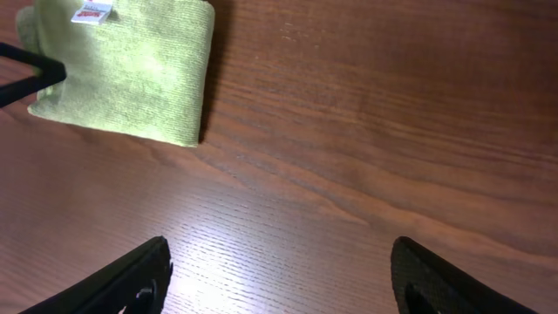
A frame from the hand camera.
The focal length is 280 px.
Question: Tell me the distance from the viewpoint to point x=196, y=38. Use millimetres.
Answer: approximately 228 millimetres

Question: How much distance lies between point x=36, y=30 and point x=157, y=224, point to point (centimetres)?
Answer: approximately 21.5 centimetres

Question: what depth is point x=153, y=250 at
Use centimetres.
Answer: approximately 8.4 centimetres

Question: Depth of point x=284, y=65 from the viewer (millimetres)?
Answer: approximately 252 millimetres

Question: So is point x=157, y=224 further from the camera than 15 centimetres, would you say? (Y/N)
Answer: Y

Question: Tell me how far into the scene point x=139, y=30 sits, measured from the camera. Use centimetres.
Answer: approximately 23.0 centimetres

